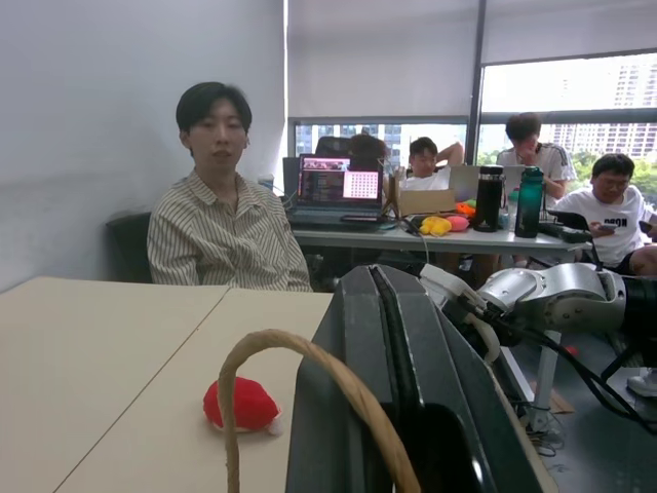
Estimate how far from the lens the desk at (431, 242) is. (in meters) About 1.147 m
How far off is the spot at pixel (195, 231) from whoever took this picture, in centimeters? About 95.1 cm
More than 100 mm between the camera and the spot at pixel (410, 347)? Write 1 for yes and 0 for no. 0
